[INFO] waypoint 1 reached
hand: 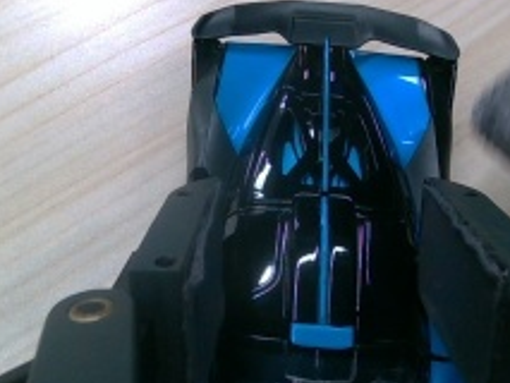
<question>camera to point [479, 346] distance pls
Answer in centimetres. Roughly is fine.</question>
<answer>Approx. 7 centimetres.</answer>
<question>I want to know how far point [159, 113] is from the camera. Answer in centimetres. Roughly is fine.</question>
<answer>Approx. 16 centimetres.</answer>
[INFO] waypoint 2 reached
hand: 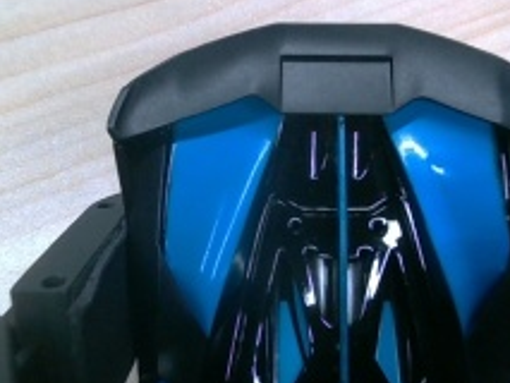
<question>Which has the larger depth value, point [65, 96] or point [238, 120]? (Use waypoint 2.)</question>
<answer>Point [65, 96].</answer>
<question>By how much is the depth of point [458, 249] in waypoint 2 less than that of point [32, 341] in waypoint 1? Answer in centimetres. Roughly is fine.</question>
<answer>5 centimetres.</answer>
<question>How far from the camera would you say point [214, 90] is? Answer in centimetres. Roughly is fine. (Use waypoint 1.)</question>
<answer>Approx. 11 centimetres.</answer>
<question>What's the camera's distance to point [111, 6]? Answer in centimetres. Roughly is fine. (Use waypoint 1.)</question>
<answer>Approx. 18 centimetres.</answer>
